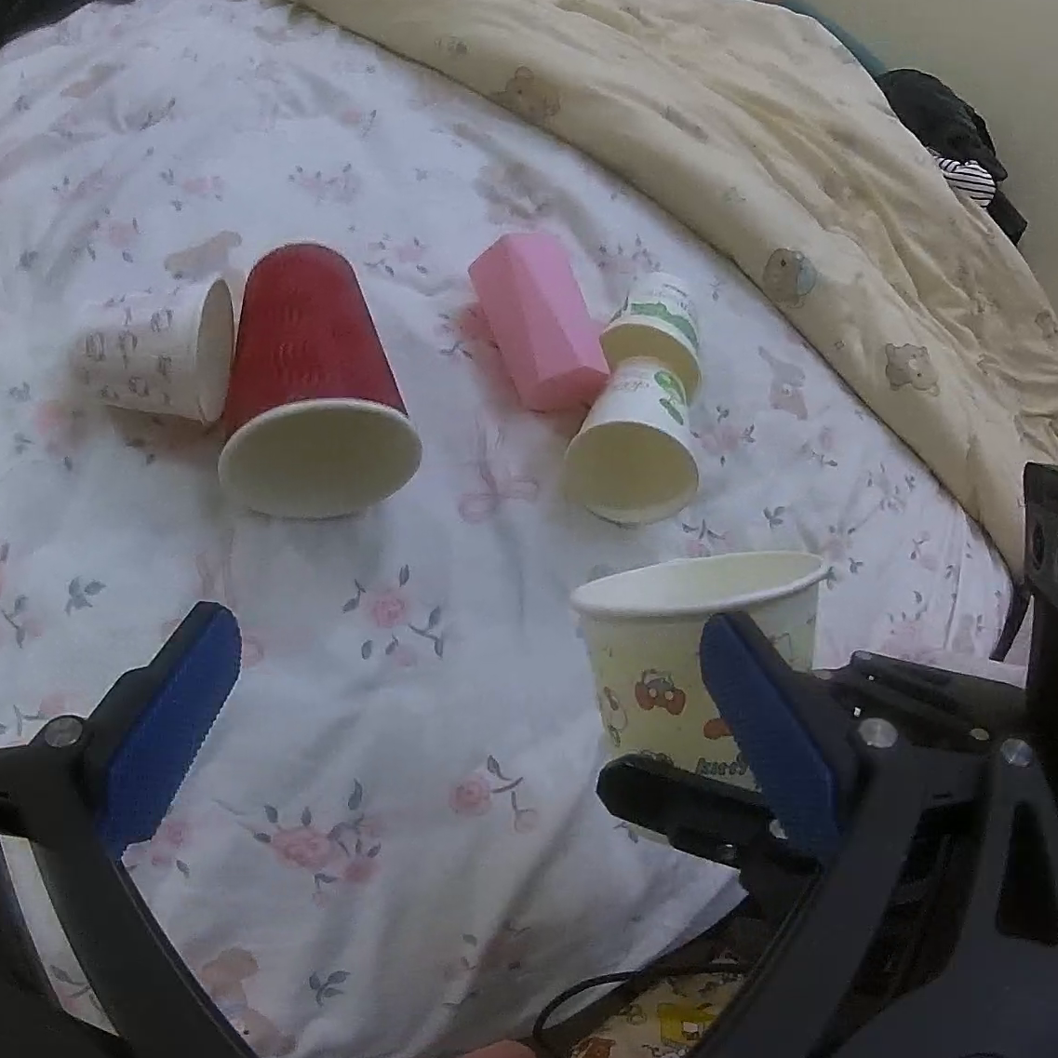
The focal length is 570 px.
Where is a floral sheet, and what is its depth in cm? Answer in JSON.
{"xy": [384, 859], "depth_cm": 19.6}
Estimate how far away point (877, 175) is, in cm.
52.8
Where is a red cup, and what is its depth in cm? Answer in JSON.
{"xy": [323, 438], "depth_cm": 22.1}
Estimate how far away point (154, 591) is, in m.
0.223
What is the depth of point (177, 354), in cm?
22.0
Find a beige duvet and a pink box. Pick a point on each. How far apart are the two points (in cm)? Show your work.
Beige duvet: pixel (726, 107), depth ~ 52.9 cm
Pink box: pixel (535, 308), depth ~ 31.1 cm
Offset across the image ~ 41.2 cm
Depth offset = 52.9 - 31.1 = 21.8 cm
Straight-line distance = sqrt(offset across the image**2 + depth offset**2) = sqrt(41.2**2 + 21.8**2) = 46.6 cm
